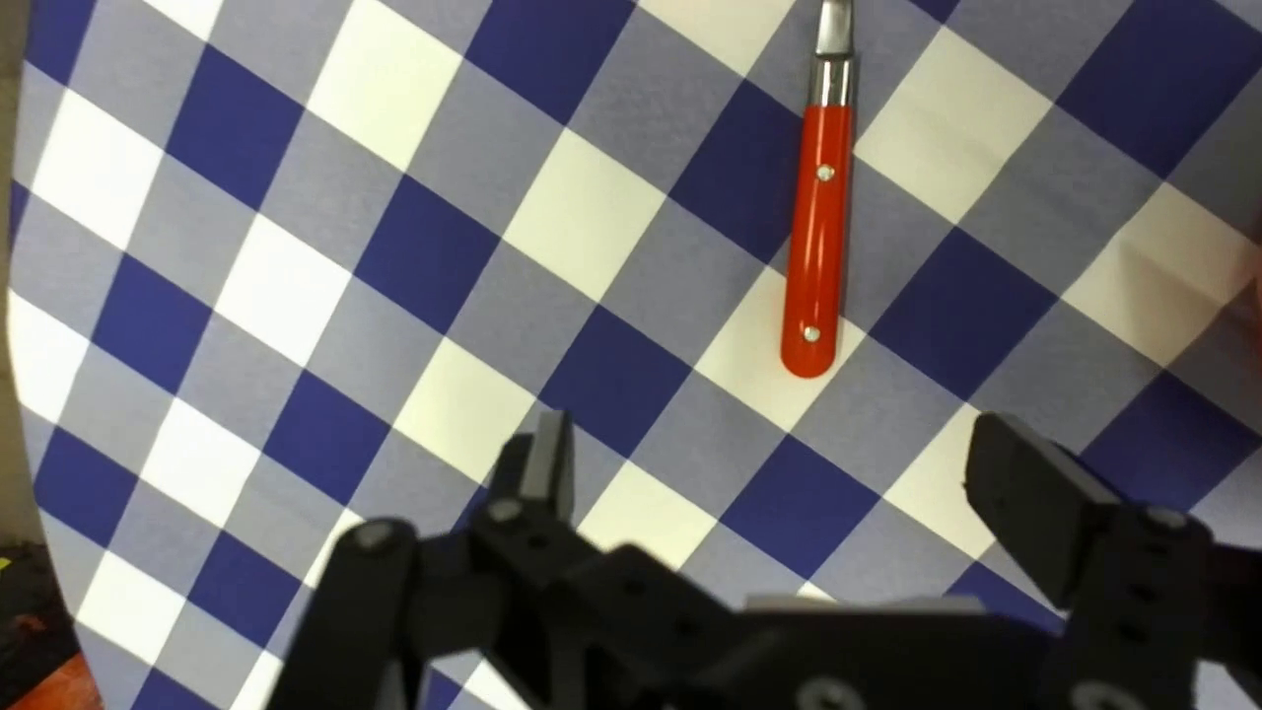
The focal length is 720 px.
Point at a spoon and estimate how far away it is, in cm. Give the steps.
Location: (827, 187)
Edges: (797, 186), (850, 191)
Size in pixels = sqrt((850 - 797)^2 + (191 - 186)^2) = 53 px
Actual size ≈ 1.6 cm
Depth = focal length * actual size / size in pixels = 720 * 1.6 / 53 = 21.7 cm
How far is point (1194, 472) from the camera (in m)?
0.240
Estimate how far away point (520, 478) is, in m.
0.128
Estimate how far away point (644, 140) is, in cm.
24.1
